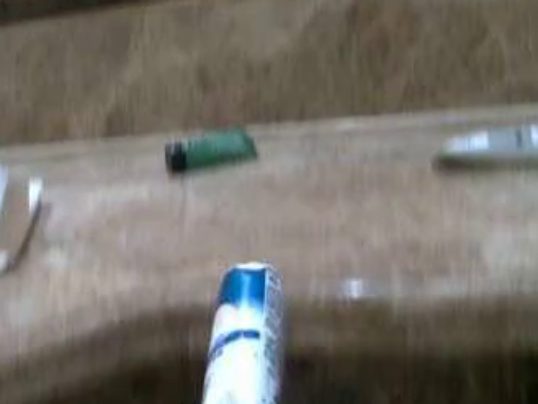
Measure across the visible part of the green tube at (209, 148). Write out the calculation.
Real size ≈ 9.8 cm
Opposite edges: (166, 157), (253, 140)
Size in the image = √((253 − 166)² + (157 − 140)²) = 89 px
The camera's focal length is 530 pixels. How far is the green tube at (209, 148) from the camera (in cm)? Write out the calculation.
Distance = focal length × real size ÷ size in the image = 530 × 9.8 ÷ 89 = 58.4 cm
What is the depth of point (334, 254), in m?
0.371
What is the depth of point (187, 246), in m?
0.411
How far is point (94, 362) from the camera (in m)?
0.345
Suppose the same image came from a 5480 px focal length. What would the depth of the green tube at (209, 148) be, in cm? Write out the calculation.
Distance = focal length × real size ÷ size in the image = 5480 × 9.8 ÷ 89 = 603.4 cm
